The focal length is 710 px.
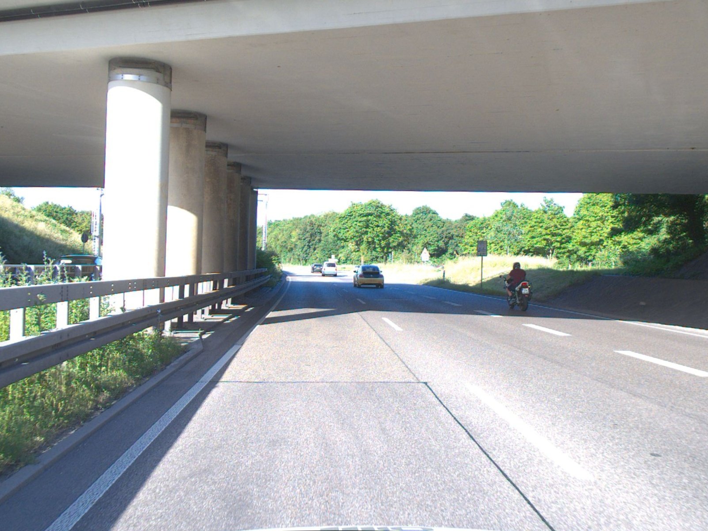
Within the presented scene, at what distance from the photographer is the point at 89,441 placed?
612 centimetres

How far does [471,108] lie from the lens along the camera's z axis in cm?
1752

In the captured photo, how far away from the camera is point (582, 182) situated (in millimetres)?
31637

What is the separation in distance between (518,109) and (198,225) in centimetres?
908

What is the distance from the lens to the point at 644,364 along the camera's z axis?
11923mm

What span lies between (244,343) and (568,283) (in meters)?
28.8

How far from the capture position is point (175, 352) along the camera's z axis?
11320 millimetres

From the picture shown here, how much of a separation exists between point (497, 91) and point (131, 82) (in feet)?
25.6

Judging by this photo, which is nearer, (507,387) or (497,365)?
(507,387)

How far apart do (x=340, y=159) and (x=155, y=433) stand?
2176 cm

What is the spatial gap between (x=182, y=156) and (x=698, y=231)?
3012 centimetres

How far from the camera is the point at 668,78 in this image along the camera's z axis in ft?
46.5

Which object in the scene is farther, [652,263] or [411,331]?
[652,263]

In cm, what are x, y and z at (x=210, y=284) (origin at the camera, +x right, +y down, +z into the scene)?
(-406, 51, 2017)

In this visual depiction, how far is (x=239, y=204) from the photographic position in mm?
30610

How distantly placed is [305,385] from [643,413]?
4.08 m

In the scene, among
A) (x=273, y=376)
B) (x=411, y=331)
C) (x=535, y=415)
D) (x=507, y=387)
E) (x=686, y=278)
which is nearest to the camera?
(x=535, y=415)

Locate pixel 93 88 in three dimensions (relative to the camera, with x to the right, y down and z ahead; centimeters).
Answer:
(-634, -409, 1719)

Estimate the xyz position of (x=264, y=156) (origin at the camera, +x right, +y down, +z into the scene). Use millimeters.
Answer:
(-3477, -4034, 27678)

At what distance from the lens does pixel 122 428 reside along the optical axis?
678 centimetres

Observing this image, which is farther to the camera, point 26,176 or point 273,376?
point 26,176

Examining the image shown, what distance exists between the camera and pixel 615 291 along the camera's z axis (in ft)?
110

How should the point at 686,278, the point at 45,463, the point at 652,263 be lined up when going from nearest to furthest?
1. the point at 45,463
2. the point at 686,278
3. the point at 652,263
